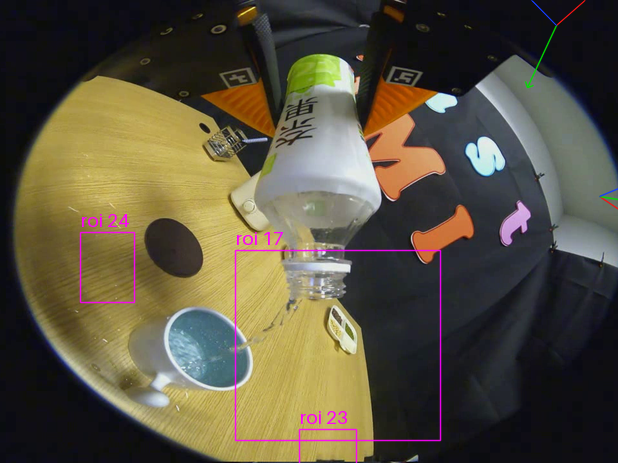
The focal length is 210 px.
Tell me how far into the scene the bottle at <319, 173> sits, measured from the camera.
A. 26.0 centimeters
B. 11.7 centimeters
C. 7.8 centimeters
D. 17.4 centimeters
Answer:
C
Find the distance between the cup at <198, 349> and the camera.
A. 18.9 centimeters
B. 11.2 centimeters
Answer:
A
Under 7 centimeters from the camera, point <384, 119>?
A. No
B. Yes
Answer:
A
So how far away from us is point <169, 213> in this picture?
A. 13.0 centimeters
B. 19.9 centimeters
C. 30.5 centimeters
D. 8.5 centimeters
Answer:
C
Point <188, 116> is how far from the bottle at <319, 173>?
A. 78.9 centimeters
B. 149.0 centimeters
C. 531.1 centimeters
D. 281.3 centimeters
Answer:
A
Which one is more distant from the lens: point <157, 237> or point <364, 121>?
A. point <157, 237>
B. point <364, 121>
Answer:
A
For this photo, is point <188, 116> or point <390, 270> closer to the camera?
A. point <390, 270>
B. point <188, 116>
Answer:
B
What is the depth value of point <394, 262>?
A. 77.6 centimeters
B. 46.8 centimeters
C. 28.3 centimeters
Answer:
A
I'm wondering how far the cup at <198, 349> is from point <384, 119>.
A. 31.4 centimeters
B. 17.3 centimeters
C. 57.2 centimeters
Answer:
A
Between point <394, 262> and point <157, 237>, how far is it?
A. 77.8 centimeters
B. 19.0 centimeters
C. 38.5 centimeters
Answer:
A
